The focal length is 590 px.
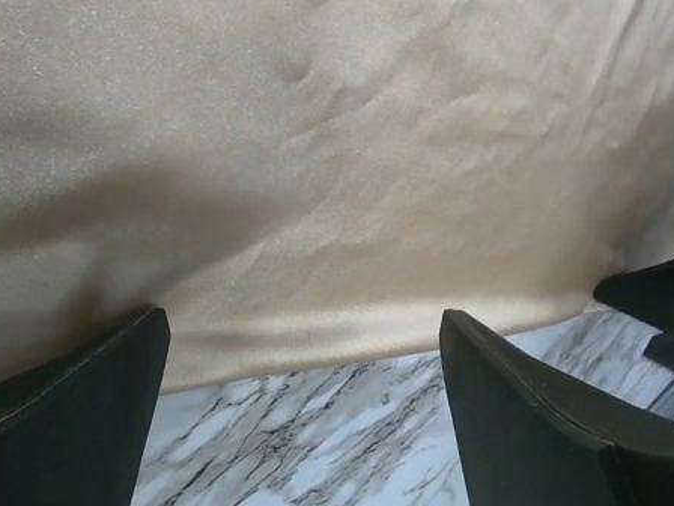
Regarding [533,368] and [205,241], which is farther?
[205,241]

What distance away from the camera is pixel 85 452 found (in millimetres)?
102

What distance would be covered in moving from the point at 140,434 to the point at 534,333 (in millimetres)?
241

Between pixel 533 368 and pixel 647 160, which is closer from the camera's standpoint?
pixel 533 368

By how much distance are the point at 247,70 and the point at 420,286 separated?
0.383ft

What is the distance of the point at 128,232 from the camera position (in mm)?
136

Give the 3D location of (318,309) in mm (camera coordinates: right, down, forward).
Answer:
(-6, 18, 192)

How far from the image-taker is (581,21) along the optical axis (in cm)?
22.7

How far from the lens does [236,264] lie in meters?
0.162

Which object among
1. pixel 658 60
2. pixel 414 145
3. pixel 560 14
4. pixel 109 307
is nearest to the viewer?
pixel 109 307

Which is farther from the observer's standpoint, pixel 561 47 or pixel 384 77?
pixel 561 47

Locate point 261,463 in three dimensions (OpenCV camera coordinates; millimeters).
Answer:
(-27, 73, 205)

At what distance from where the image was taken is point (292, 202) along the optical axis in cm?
16.6

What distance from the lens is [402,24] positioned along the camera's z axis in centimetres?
16.7

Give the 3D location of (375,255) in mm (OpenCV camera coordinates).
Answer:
(13, 1, 201)

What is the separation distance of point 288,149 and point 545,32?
118mm

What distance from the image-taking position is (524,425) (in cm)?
8.9

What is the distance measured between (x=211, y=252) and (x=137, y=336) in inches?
1.30

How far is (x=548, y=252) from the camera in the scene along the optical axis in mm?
290

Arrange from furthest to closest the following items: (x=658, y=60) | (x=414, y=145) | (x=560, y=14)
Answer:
(x=658, y=60), (x=560, y=14), (x=414, y=145)

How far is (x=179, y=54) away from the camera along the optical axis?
12.8 cm

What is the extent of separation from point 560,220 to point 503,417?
205mm

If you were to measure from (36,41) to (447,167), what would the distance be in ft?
0.454
